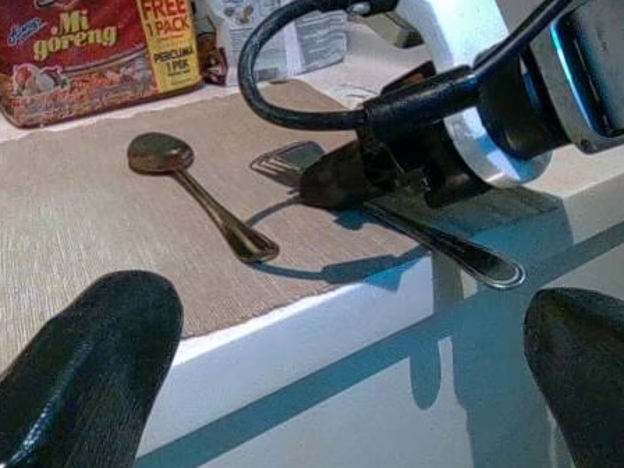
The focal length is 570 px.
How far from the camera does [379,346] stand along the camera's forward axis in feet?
0.922

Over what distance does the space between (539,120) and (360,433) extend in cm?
19.5

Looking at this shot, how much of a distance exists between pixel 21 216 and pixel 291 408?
0.190 m

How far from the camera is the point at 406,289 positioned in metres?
0.248

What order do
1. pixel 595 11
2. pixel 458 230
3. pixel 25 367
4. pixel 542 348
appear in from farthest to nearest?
pixel 458 230, pixel 595 11, pixel 542 348, pixel 25 367

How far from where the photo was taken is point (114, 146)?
412 mm

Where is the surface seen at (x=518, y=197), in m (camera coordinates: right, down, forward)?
(0.108, -0.019, 0.298)

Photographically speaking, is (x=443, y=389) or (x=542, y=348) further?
(x=443, y=389)

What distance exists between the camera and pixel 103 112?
1.652 feet

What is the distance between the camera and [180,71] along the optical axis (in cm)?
52.7

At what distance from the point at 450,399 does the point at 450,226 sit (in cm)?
12.5

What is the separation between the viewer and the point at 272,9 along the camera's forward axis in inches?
20.96

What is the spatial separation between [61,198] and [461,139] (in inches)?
9.62

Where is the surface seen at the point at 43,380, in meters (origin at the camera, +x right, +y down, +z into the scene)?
(-0.031, 0.017, 0.065)

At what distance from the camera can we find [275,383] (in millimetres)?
227

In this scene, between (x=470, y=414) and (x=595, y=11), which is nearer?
(x=595, y=11)

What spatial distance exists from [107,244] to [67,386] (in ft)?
0.755

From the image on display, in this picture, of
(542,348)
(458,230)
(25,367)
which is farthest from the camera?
(458,230)

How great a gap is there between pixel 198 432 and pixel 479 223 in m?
0.162

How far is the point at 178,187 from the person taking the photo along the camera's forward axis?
33.9cm

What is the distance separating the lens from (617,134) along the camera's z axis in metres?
0.172

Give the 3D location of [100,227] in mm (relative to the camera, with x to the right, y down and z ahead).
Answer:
(-112, -3, 300)
